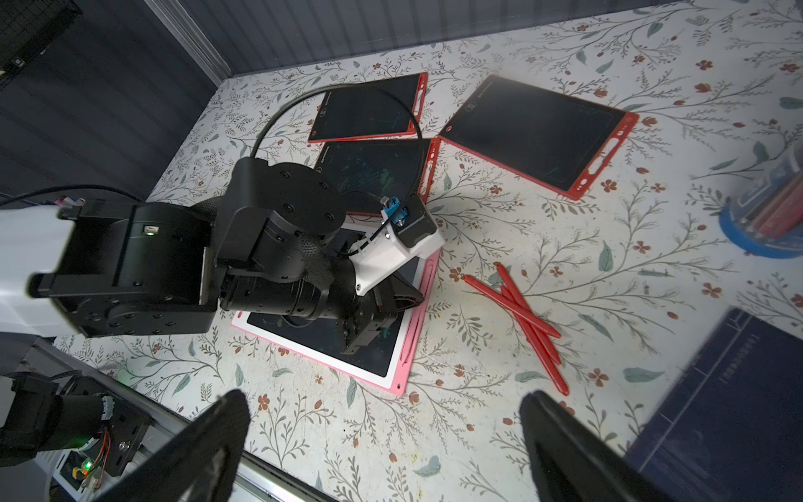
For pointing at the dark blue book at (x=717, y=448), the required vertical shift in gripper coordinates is down.
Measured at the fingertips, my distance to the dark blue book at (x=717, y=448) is 29.5 cm.
